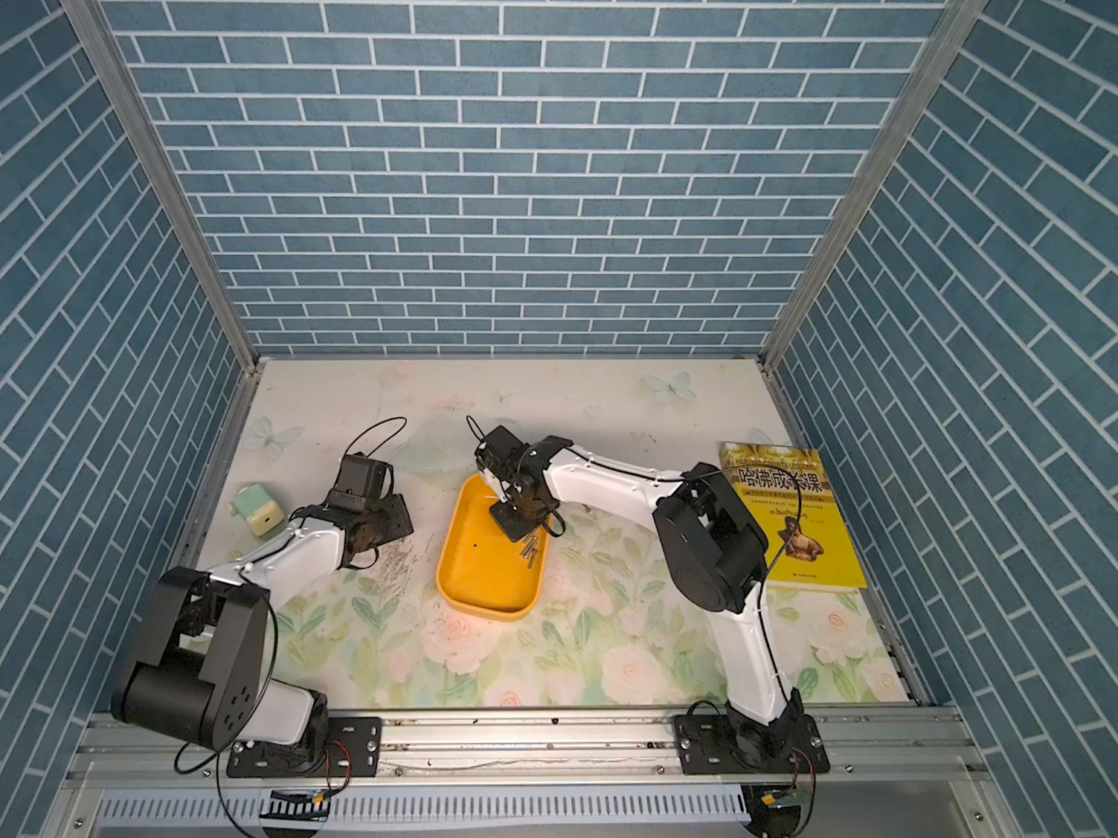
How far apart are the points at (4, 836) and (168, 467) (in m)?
0.51
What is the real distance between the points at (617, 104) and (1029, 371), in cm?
65.7
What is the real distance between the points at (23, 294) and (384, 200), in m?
0.55
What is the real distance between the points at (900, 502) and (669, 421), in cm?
40.5
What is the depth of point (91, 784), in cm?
72.7
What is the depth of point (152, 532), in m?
0.92
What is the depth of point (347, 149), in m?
0.91
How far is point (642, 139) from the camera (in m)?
0.90
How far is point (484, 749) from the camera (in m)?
0.77
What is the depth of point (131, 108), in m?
0.83
